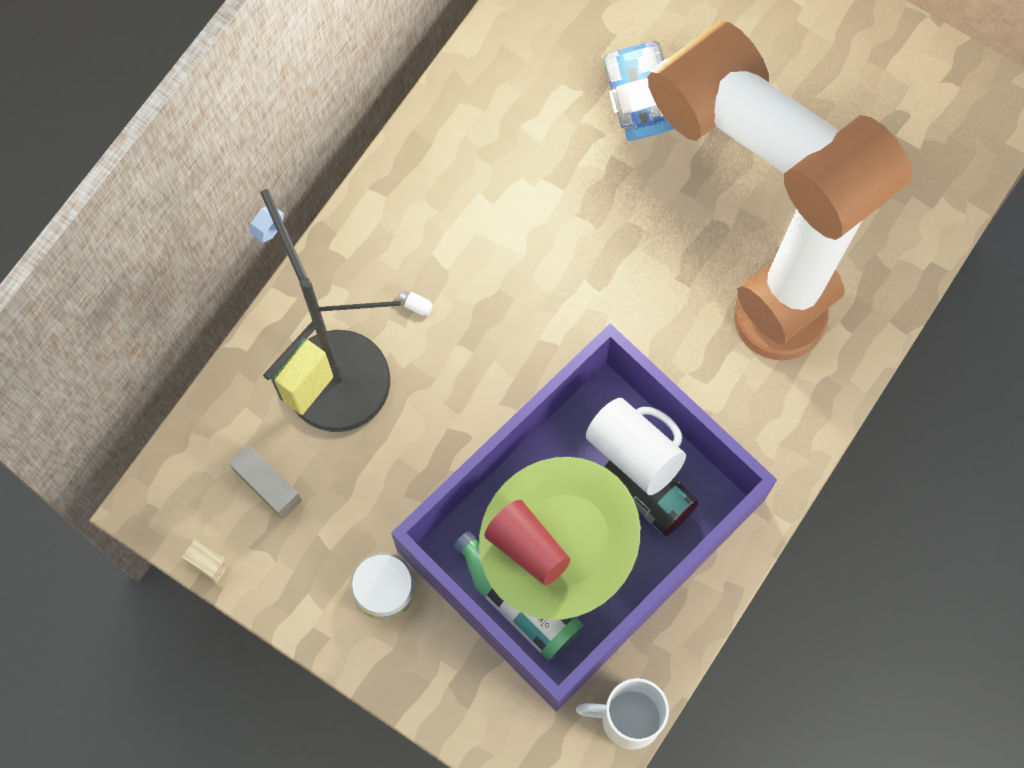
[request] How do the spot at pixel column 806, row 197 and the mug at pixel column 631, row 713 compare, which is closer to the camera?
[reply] spot at pixel column 806, row 197
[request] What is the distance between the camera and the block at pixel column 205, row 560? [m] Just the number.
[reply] 2.31
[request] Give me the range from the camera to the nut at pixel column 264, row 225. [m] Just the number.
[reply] 2.15
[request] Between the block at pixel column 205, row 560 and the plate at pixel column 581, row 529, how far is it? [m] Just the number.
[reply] 0.50
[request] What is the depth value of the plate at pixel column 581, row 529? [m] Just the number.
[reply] 2.28
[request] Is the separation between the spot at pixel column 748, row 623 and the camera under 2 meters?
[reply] no
